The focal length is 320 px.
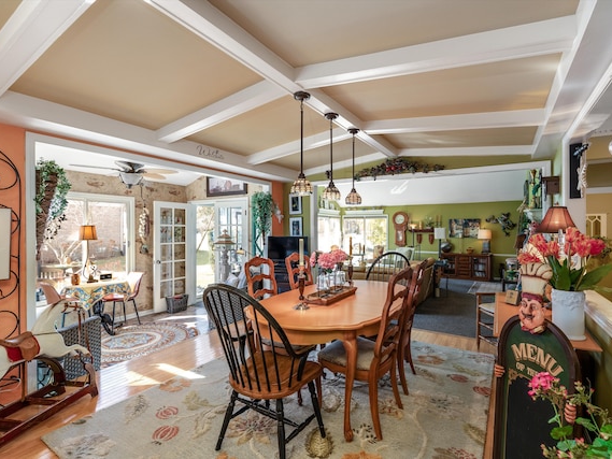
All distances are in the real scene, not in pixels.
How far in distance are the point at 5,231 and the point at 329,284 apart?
2640 mm

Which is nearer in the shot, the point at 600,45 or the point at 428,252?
the point at 600,45

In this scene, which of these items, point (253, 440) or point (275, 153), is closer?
point (253, 440)

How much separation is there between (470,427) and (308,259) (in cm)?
191

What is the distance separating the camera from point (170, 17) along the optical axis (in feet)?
5.55

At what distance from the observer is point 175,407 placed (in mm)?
2527

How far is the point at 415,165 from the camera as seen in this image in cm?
489

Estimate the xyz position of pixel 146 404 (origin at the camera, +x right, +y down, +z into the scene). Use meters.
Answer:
(-1.26, 1.39, 2.59)

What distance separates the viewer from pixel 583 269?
173cm

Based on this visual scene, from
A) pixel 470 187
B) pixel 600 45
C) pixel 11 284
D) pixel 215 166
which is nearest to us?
pixel 600 45

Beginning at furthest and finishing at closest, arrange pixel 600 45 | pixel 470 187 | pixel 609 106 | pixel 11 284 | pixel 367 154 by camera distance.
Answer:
1. pixel 470 187
2. pixel 367 154
3. pixel 11 284
4. pixel 609 106
5. pixel 600 45

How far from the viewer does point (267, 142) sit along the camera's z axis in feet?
13.4

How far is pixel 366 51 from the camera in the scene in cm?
209

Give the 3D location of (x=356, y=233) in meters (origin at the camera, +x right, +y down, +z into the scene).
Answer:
(1.79, 0.15, 11.26)

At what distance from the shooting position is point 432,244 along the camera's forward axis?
388 inches

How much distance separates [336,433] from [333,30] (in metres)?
2.56

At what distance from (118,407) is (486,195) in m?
9.05

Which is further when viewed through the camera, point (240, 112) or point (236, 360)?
point (240, 112)

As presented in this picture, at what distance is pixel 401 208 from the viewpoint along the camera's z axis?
10388mm

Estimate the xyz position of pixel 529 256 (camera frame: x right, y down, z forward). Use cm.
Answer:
(152, 18, 214)

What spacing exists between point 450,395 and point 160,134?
3.57 meters

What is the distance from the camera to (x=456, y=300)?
6.25m

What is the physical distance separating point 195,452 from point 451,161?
179 inches
